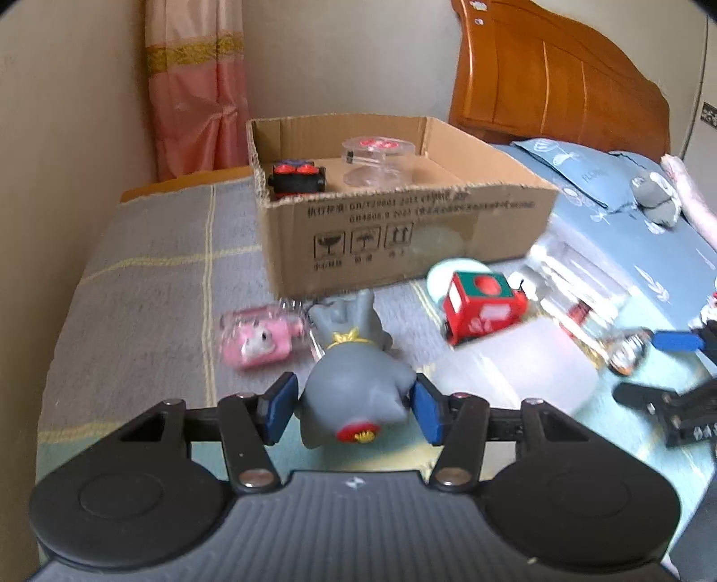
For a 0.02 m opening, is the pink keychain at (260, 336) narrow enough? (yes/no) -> No
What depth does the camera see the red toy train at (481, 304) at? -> ~0.180 m
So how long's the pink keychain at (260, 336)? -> ~0.054 m
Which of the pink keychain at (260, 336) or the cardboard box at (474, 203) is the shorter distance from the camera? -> The pink keychain
